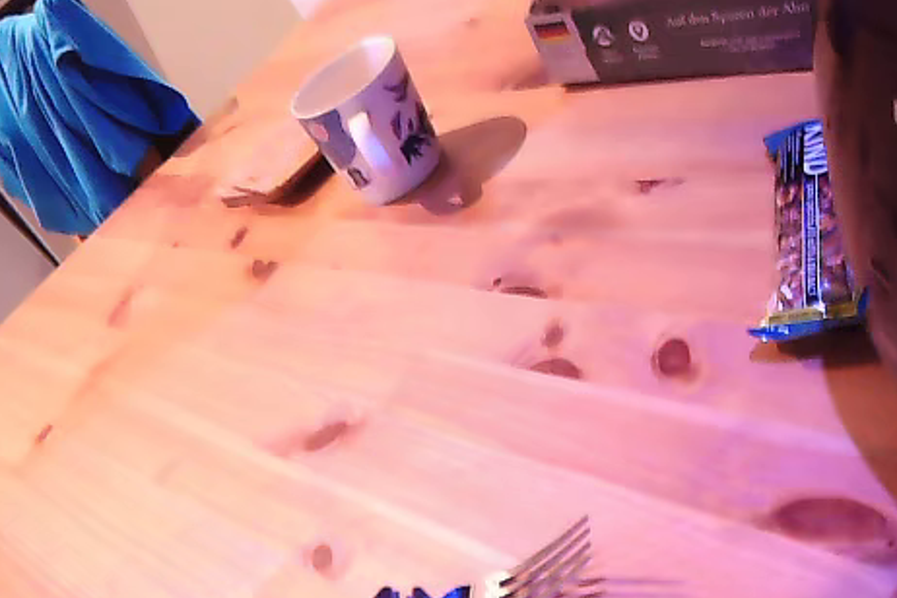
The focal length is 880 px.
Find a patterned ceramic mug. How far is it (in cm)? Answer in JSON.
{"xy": [358, 105], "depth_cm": 57.3}
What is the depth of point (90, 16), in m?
0.907
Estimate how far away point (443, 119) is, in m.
0.681
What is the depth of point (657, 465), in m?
0.367
